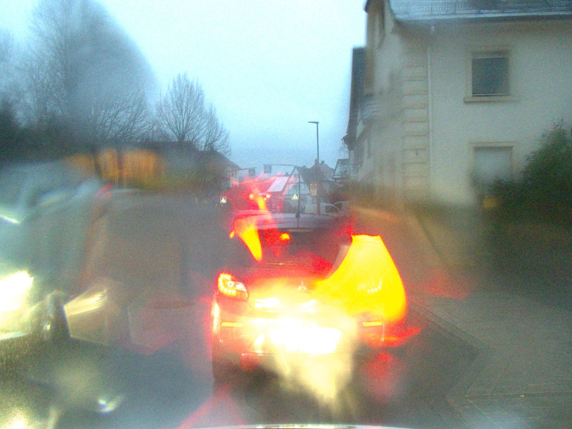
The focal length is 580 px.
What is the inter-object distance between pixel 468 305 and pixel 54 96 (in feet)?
78.2

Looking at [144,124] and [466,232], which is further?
[144,124]

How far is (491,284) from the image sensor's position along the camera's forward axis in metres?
11.1

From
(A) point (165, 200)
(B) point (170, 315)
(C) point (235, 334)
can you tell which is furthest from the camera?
(A) point (165, 200)

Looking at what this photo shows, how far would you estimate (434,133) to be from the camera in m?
16.6

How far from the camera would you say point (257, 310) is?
4.89 m

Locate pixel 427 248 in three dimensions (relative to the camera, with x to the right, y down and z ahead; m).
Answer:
(3.63, 0.82, 14.84)

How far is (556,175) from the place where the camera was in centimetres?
1434

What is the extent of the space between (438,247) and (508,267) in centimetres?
176

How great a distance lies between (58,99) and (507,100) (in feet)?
66.9

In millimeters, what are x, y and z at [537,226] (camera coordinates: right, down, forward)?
(6423, 300, 14805)

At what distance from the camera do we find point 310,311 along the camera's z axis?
4874 mm

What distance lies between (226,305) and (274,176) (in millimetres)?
58410

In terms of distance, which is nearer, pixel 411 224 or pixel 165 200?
pixel 411 224

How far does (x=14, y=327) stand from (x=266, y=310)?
3077 millimetres

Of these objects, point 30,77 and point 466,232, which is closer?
point 466,232

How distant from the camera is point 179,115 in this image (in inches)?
1799

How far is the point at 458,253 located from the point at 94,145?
19530 millimetres

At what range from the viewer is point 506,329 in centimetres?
728

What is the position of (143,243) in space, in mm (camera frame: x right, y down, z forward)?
(-6207, 1190, 25099)

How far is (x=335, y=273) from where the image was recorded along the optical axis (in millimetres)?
4902

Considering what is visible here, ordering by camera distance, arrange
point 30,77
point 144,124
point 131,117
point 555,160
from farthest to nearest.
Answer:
1. point 131,117
2. point 144,124
3. point 30,77
4. point 555,160

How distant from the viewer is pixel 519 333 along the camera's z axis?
6.99 meters
